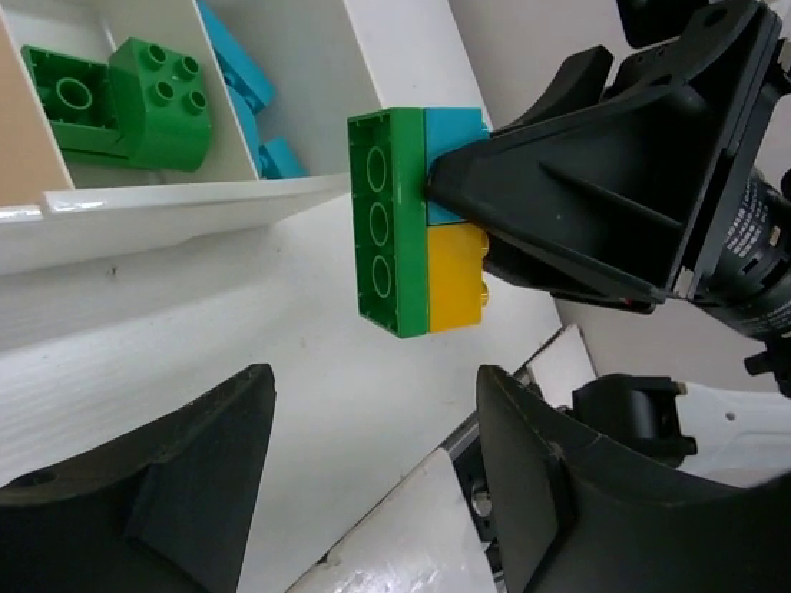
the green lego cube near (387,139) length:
6.3cm
